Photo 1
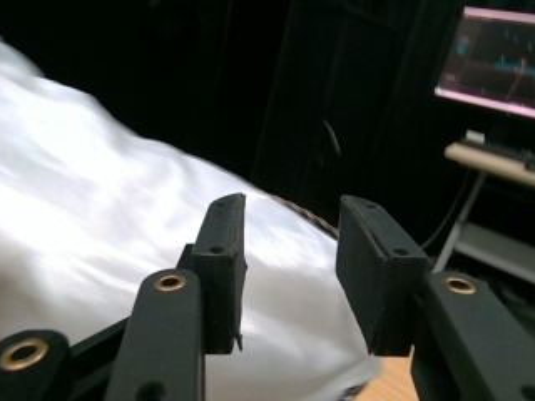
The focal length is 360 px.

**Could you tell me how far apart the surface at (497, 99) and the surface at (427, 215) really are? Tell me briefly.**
0.67 meters or so.

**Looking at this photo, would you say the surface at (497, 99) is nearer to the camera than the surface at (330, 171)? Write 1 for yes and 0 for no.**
1

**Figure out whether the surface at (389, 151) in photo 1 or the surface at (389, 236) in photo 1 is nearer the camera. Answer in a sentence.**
It looks like the surface at (389, 236) in photo 1 is nearer.

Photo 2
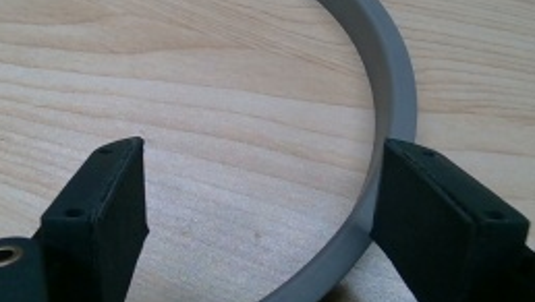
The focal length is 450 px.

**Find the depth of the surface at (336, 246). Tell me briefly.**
That's 0.11 meters.

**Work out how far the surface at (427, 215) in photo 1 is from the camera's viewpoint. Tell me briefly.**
1.94 meters or so.

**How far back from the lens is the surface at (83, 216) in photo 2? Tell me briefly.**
Looks like 0.06 meters.

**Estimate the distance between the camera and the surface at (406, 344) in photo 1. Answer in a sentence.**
The camera is 0.08 meters from the surface at (406, 344) in photo 1.

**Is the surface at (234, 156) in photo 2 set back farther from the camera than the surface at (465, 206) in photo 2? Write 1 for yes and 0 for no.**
1

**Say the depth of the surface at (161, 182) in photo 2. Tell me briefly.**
0.13 meters from the camera.

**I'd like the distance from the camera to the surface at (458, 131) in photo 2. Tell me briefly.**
Roughly 0.15 meters from the viewpoint.

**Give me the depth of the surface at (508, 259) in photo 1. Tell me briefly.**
Approximately 1.60 meters.

